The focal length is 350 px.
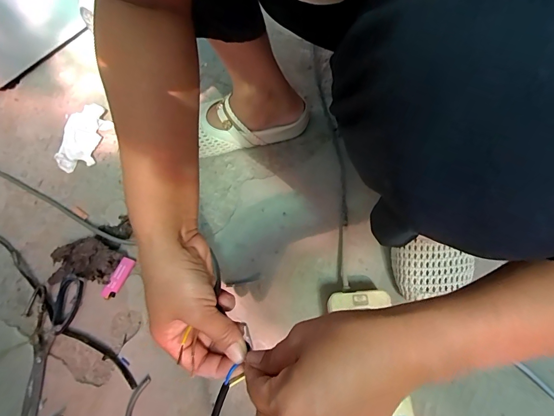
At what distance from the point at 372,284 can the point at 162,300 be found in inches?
12.07

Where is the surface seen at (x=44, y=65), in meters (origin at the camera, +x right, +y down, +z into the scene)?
(-0.521, -0.318, 0.795)

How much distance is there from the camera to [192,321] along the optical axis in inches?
10.71

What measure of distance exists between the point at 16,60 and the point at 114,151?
1.103 feet

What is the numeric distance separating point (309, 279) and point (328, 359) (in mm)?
274

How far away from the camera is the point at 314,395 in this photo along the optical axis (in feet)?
0.699

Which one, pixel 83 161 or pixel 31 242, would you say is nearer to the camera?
pixel 31 242

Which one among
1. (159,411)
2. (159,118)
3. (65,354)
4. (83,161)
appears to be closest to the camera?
(159,118)

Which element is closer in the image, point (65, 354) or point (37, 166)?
point (65, 354)

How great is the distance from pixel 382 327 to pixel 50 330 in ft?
1.546

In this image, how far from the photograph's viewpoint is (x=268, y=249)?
516mm

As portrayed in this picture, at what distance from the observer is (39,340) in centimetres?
47.9

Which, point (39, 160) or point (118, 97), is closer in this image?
point (118, 97)

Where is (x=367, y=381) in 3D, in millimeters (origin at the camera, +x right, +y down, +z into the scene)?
(55, 104, 214)

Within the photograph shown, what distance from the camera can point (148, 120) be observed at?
0.934ft

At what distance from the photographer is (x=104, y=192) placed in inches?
23.75

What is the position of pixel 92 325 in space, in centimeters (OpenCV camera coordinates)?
(-25.5, 16.2, 49.0)

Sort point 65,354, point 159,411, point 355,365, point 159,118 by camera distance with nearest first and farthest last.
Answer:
point 355,365, point 159,118, point 159,411, point 65,354

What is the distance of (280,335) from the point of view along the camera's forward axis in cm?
46.5

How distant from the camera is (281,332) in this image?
0.467 metres

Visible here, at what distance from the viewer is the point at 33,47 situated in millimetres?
759

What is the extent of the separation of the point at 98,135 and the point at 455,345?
660 mm

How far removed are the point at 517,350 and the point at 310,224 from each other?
33.9 cm
